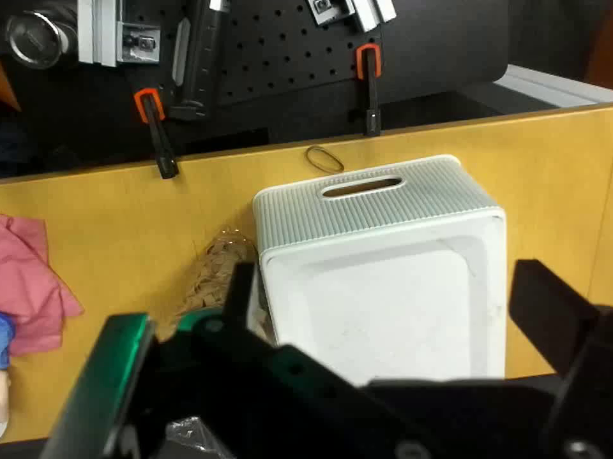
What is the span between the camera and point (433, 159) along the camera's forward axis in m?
0.63

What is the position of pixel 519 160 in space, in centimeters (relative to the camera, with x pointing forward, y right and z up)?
(64.4, 29.1, 9.5)

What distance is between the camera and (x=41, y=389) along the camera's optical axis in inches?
29.79

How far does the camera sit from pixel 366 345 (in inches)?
22.24

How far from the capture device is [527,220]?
27.13 inches

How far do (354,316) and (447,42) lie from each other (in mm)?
355

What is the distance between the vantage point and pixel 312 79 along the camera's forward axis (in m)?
0.58

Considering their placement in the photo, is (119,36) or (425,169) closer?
(119,36)

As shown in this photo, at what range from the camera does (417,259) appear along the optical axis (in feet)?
1.70

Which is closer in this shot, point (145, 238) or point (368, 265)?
point (368, 265)

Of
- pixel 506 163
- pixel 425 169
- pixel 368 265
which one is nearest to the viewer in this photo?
pixel 368 265

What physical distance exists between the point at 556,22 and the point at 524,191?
1009 millimetres

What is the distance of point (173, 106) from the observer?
57.0 cm

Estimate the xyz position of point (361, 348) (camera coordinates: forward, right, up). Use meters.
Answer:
(0.566, 0.067, -0.144)

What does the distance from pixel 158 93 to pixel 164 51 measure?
0.05 meters

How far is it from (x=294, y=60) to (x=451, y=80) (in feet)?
0.67

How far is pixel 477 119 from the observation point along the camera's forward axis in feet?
2.07

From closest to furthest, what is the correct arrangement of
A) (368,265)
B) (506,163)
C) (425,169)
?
(368,265) < (425,169) < (506,163)

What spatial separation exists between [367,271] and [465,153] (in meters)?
0.24

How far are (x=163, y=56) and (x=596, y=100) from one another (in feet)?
2.08

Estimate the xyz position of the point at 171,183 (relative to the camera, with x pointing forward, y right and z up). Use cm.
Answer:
(62.1, -18.0, 6.1)

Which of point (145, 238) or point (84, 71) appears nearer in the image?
point (84, 71)

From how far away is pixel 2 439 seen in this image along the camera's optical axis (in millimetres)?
798
